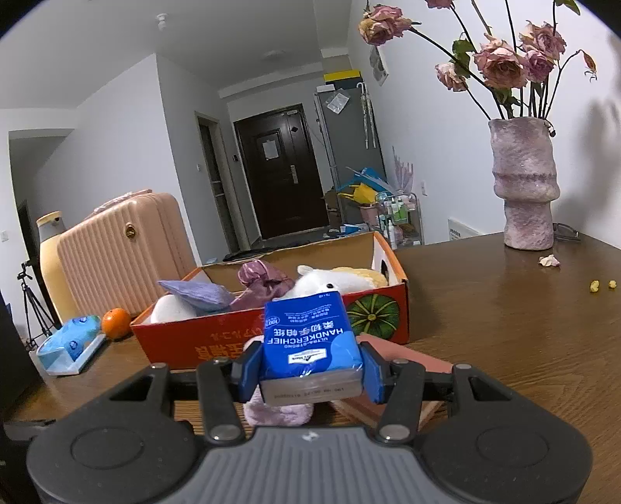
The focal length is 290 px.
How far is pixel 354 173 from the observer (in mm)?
2794

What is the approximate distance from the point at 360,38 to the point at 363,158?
1.286m

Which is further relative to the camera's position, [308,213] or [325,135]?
[308,213]

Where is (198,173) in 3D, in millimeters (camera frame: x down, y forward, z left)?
(-1218, 2958, 1279)

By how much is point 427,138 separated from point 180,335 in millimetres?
1598

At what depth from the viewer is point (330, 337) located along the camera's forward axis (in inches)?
5.54

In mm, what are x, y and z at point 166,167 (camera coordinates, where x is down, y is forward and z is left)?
(-1098, 2417, 1412)

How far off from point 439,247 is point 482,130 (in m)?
0.653

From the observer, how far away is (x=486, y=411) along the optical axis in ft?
0.187

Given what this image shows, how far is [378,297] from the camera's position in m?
0.265

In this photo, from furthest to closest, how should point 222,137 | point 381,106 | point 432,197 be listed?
point 222,137 → point 381,106 → point 432,197

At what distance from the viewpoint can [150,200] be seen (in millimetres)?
465

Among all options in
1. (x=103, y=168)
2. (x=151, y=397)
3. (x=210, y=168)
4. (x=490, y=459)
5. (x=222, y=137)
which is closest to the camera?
(x=490, y=459)

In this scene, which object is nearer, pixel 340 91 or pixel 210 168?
pixel 340 91

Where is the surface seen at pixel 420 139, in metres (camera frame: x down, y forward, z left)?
(-0.842, 1.494, -0.655)

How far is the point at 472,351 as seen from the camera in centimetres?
24.6

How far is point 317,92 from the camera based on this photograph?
2.525m

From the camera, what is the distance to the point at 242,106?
13.377 feet

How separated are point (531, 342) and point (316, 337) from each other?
0.236 metres

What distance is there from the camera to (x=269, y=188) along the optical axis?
15.176 feet

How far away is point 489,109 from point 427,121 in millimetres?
649

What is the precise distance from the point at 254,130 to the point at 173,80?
1.999 meters
